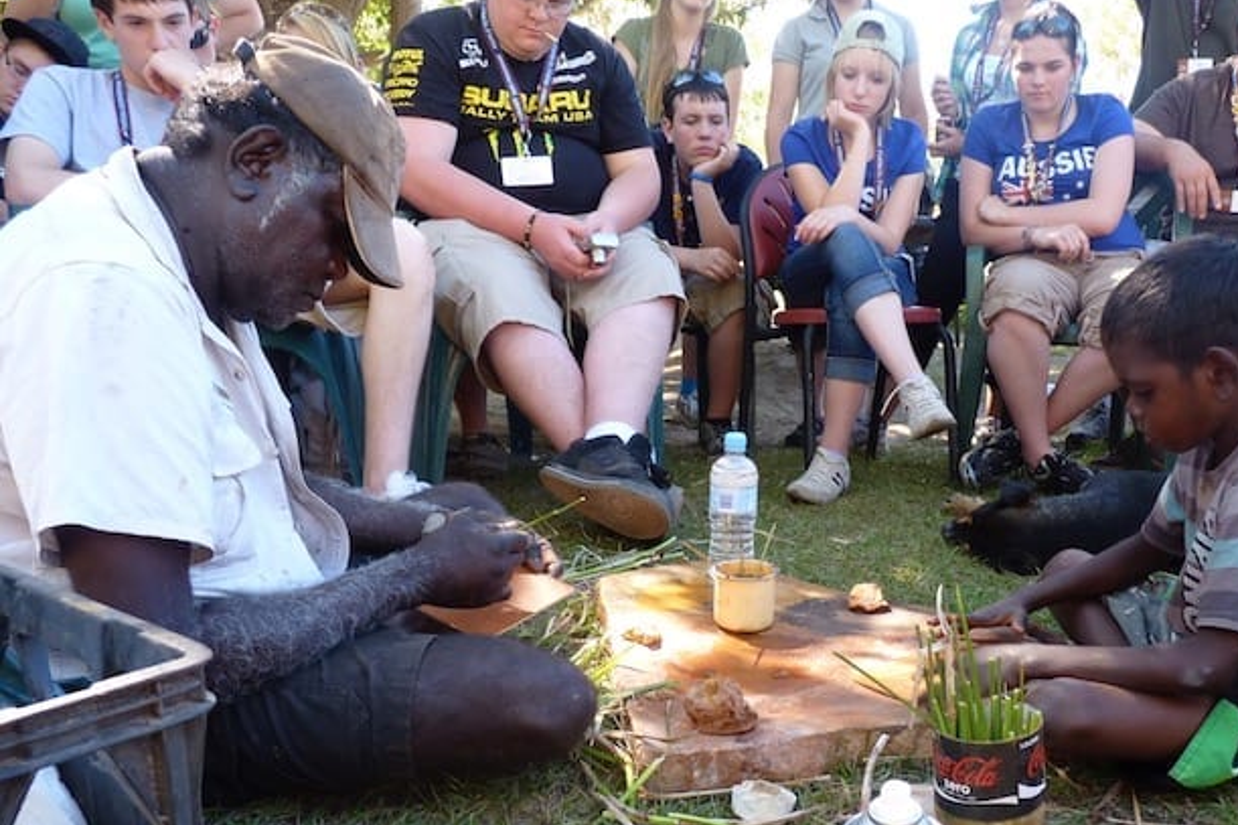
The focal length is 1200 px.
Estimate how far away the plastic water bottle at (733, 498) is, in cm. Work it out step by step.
Edge pixels: (735, 431), (730, 560)
Real size ~ 35.0 cm
Size in the image = sqrt((735 - 730)**2 + (560 - 431)**2) = 129 px
Distance = focal length * real size / size in the image = 1200 * 35.0 / 129 = 325.6 cm
